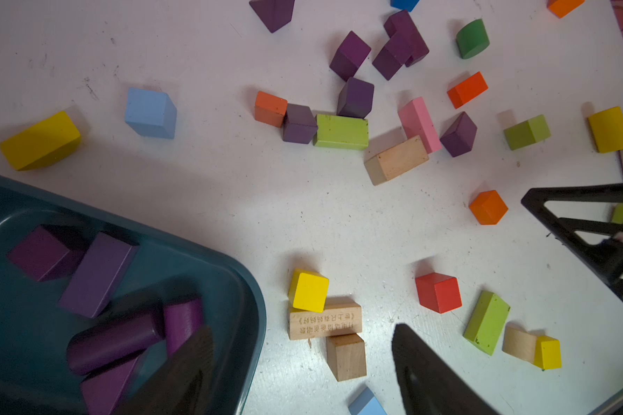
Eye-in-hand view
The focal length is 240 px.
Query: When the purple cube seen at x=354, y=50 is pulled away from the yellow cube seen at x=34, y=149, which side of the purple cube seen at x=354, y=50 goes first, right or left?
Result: Right
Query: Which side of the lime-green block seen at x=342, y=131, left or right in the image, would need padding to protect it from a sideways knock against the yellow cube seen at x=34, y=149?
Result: Left
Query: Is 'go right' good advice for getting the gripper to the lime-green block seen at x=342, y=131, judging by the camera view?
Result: Yes
